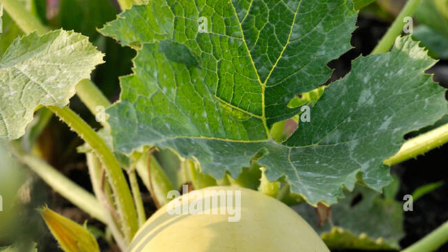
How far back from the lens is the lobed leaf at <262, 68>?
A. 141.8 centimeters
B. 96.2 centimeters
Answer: B.
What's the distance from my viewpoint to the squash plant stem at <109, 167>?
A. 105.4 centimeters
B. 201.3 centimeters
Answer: A.
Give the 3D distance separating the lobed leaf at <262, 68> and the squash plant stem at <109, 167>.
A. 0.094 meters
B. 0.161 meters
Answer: B.
